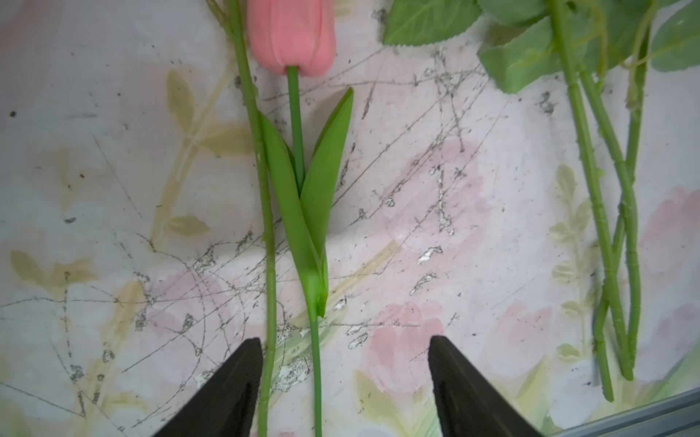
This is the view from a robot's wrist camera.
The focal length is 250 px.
Say how the jaws should travel, in their own frame, to arrive at the pink tulip at x=290, y=26. Report lengths in millimetres. Answer in a sentence.
It's 20 millimetres to the left, 105 millimetres up and 48 millimetres forward.
How far do the fingertips need to slide left or right to match up with the thin green flower stem at x=560, y=24, in millimetres? Tell me briefly.
Probably 100 millimetres to the right.
How far in front of the tool tip does the thin green flower stem at x=560, y=24 sit along the gripper's axis, ignoring sideways offset, in millimetres? Tell me briefly.
77 millimetres forward.
